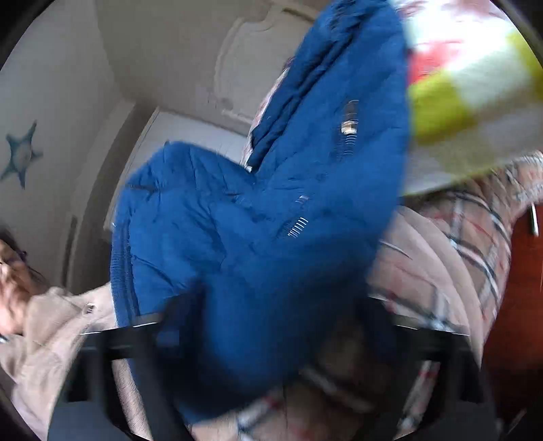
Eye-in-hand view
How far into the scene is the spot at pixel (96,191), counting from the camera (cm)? 205.4 cm
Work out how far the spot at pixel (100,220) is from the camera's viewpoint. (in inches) 84.5 in
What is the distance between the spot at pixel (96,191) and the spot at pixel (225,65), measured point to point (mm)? 2291 mm
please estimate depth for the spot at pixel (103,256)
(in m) 2.252 m
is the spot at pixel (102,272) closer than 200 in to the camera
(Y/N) Y
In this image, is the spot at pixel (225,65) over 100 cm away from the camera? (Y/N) Y
